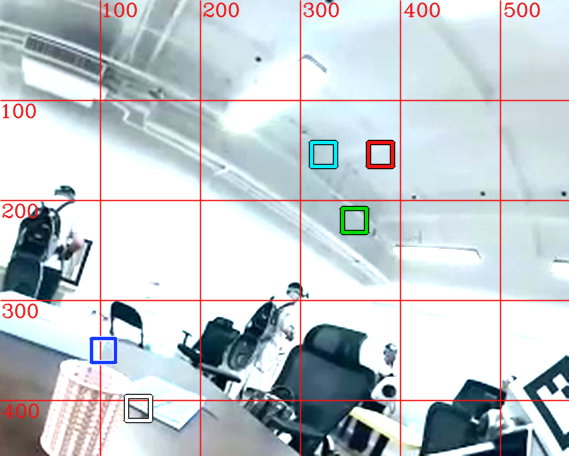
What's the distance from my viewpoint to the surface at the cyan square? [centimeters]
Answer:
505 centimetres
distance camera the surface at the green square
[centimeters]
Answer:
619 centimetres
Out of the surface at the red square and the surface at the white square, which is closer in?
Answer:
The surface at the white square
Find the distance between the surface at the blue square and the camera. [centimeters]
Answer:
71 centimetres
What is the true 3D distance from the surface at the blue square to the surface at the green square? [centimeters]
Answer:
578 centimetres
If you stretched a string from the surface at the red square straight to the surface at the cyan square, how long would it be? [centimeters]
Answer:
83 centimetres
